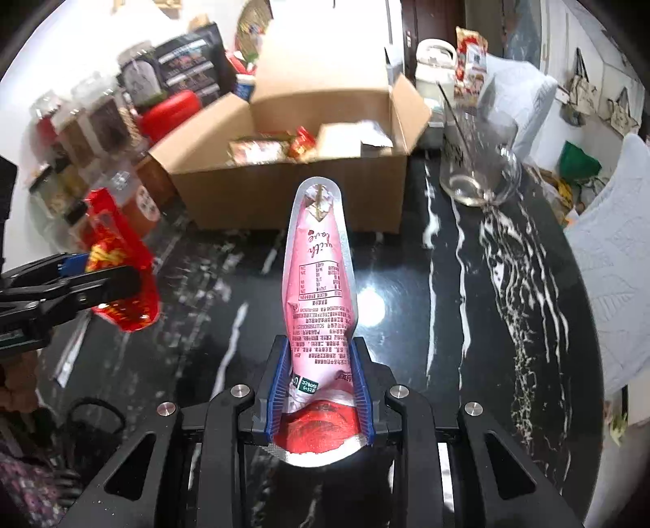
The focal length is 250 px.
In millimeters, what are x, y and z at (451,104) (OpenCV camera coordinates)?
(150, -198, 207)

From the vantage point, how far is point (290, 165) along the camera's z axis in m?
0.183

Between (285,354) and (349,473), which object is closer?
(285,354)

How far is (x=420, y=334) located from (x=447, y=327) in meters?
0.023

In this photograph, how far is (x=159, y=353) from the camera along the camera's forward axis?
19.0 centimetres

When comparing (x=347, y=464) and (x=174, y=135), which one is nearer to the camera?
(x=347, y=464)

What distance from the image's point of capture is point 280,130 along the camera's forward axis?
0.379m

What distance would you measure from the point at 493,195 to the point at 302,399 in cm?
26.4

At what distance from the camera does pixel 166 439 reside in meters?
0.049

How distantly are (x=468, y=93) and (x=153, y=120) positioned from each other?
71.0 cm

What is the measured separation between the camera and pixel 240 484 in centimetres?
4.2

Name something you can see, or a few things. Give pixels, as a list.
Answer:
- open cardboard box [292,194]
- glass jug [479,170]

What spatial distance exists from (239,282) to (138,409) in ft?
0.527

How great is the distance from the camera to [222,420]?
0.061m

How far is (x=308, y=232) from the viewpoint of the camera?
13.2 centimetres

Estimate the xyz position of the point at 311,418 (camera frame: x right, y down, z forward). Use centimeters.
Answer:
(-0.4, 5.9, 9.3)

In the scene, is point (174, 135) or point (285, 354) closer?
point (285, 354)

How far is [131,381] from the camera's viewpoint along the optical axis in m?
0.175
